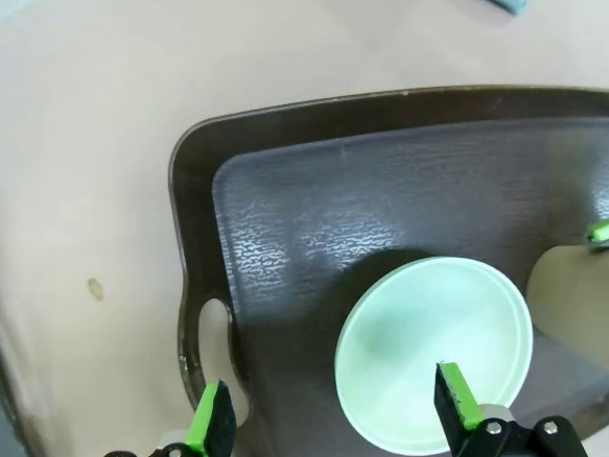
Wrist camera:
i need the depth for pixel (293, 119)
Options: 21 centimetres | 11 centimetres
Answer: 21 centimetres
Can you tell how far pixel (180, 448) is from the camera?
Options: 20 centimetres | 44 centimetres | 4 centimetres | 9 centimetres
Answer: 9 centimetres
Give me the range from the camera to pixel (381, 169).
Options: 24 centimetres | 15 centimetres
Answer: 24 centimetres
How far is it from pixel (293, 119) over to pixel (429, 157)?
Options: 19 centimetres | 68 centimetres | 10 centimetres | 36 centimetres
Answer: 10 centimetres
